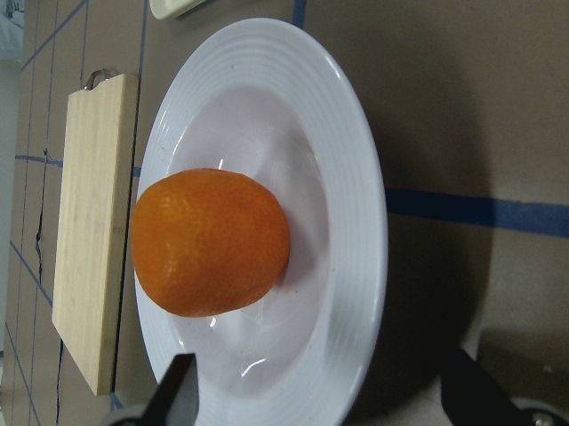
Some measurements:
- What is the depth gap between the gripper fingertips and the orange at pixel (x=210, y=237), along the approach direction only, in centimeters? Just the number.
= 1.6
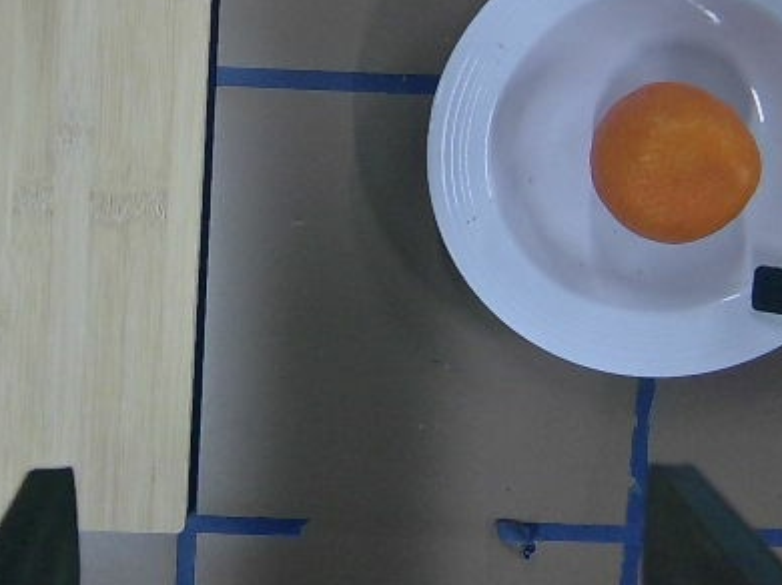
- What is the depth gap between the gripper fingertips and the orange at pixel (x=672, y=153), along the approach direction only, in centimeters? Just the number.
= 26.9
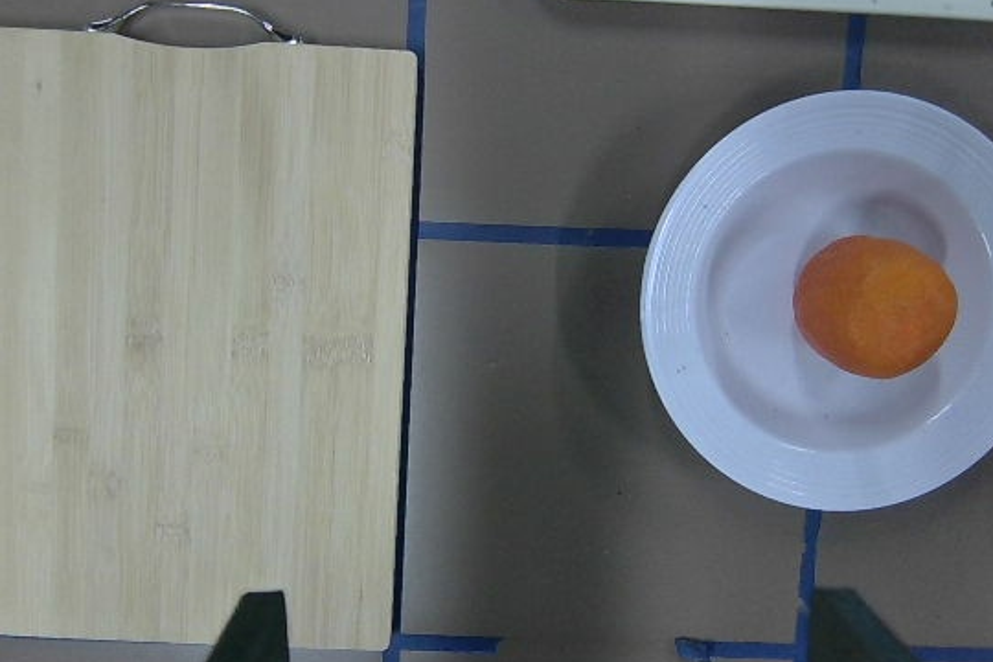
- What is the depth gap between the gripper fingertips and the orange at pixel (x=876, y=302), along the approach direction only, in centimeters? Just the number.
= 25.5
